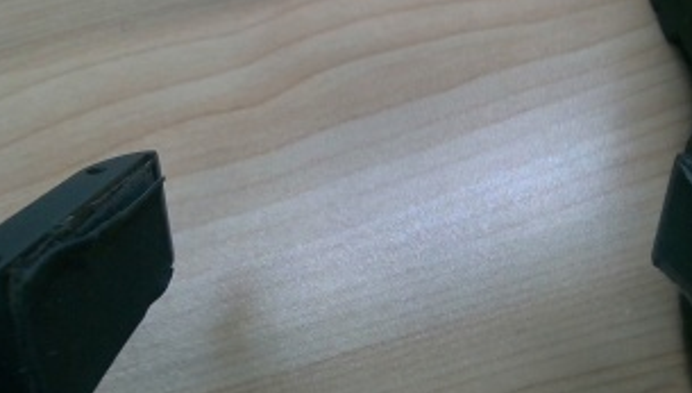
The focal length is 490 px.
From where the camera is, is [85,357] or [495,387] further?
[495,387]

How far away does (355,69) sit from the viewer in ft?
0.47

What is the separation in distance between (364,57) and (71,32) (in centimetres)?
9.0

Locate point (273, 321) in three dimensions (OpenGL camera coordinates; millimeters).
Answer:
(-17, -29, -117)

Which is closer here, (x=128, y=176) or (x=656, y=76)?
(x=128, y=176)

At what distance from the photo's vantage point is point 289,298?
11.9 centimetres

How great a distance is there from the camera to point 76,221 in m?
0.07

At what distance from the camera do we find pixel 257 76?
14.5 cm

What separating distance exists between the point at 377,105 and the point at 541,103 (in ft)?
0.15

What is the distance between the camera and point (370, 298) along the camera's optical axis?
118 millimetres

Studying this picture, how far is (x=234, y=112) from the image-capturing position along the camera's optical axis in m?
0.14

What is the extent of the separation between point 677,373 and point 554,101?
0.249ft

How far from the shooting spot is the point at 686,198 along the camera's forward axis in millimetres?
75

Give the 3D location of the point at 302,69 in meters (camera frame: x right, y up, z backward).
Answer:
(-0.013, 0.038, -0.146)

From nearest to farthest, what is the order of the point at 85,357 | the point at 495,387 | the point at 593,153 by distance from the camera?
the point at 85,357 → the point at 495,387 → the point at 593,153

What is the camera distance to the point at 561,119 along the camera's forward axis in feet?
0.45

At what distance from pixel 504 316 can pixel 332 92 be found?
77mm

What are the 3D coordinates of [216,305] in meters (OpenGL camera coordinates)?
(-0.030, -0.025, -0.119)

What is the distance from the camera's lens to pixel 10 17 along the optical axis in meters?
0.16

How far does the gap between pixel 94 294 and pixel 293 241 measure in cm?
5.8

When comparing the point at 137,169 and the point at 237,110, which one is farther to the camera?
the point at 237,110

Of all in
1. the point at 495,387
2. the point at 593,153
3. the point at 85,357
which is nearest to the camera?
the point at 85,357
